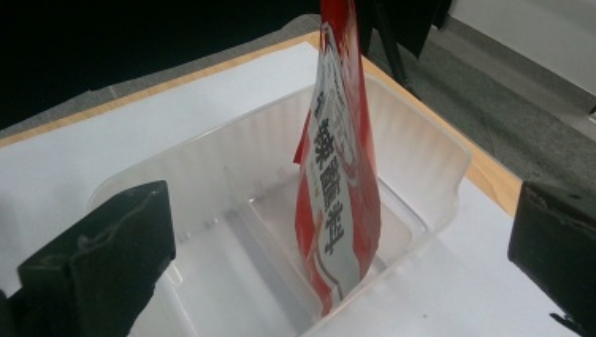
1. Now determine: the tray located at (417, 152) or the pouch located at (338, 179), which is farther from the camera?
The tray, I'd say.
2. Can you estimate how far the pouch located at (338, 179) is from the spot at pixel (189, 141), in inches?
They're about 4.5 inches apart.
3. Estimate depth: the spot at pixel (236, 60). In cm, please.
Looks like 48.4 centimeters.
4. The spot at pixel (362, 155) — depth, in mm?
127 millimeters, roughly.
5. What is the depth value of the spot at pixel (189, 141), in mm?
The camera is 243 millimeters from the spot at pixel (189, 141).
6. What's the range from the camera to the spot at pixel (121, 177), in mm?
Maybe 228 millimeters.
